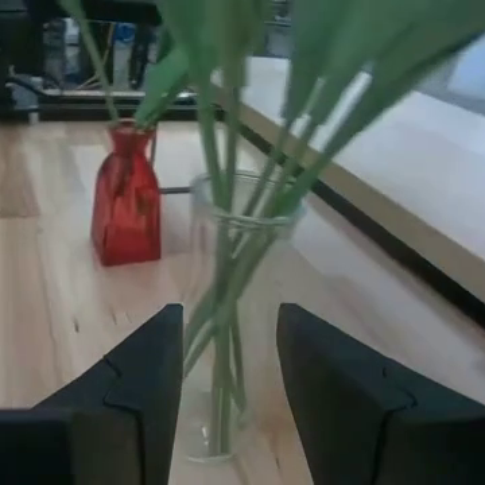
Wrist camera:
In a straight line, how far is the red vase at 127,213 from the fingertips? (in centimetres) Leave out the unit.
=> 25.5
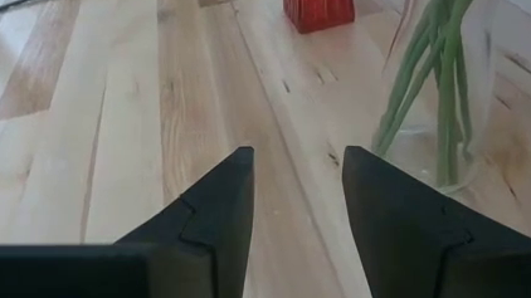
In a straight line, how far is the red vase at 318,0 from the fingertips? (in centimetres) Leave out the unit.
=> 25.7
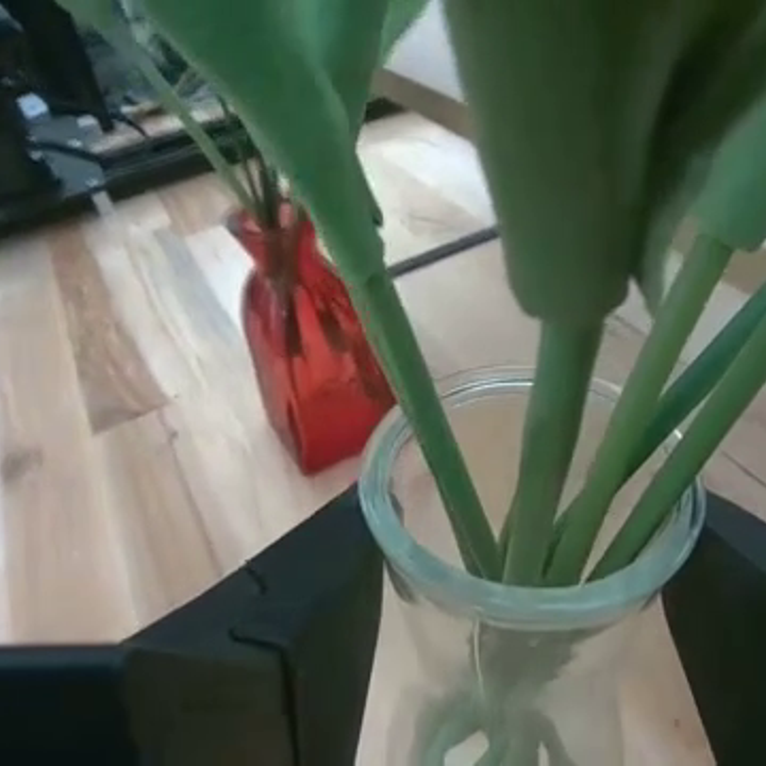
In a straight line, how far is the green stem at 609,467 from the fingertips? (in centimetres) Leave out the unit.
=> 2.6
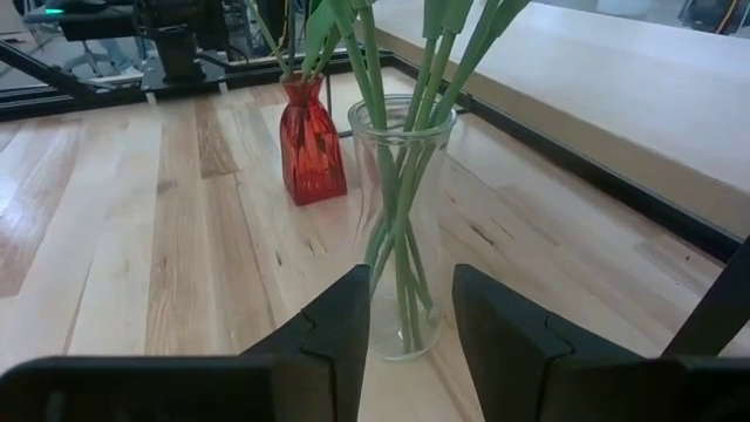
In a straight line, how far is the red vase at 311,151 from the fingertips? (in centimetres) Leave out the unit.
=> 25.4
